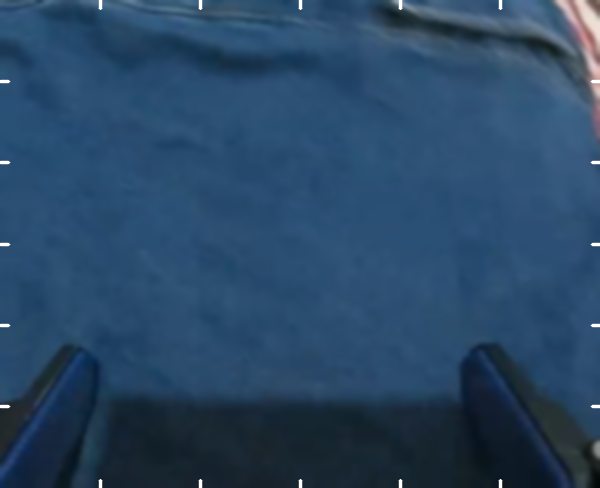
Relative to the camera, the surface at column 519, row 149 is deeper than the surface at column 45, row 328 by 3.1 centimetres.
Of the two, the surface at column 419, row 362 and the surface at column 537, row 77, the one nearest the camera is the surface at column 419, row 362.
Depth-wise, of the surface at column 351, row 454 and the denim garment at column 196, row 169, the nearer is the surface at column 351, row 454.
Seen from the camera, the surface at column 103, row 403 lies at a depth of 11.3 centimetres.
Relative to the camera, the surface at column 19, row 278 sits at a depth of 11.9 centimetres.
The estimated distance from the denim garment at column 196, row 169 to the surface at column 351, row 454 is 8.6 centimetres.
